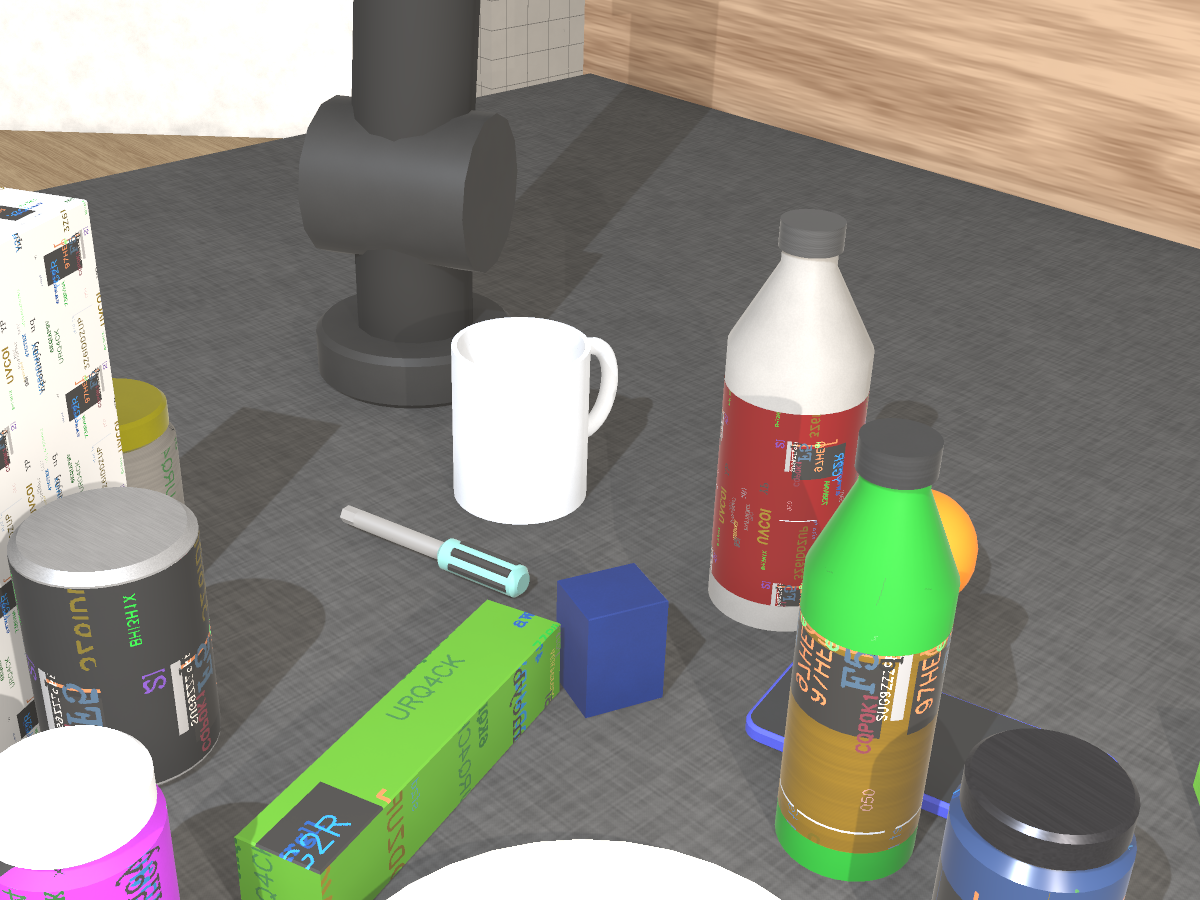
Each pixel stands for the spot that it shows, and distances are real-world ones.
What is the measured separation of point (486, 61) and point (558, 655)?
2.092 metres

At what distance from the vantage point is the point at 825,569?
536 millimetres

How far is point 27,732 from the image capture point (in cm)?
63.7

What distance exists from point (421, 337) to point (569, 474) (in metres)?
0.179

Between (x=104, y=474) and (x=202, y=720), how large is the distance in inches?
4.79

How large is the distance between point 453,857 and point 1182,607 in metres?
0.409

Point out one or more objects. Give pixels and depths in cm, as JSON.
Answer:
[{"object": "screwdriver", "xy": [449, 554], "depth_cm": 76.1}, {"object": "bottle", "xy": [869, 663], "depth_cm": 53.5}]

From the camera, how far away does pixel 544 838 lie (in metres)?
0.601

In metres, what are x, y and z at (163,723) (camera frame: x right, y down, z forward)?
(-0.179, 0.112, 0.605)

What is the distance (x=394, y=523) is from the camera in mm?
787

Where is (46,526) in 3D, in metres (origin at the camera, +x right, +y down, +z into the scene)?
(-0.223, 0.031, 0.593)

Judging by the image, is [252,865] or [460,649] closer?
[252,865]

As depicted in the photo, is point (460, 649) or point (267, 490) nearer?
point (460, 649)

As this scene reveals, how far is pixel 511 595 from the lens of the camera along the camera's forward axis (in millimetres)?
747

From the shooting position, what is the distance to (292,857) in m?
0.532

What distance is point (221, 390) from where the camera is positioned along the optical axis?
95.2cm

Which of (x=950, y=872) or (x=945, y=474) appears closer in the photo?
(x=950, y=872)

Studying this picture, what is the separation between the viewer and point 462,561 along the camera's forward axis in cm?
75.7
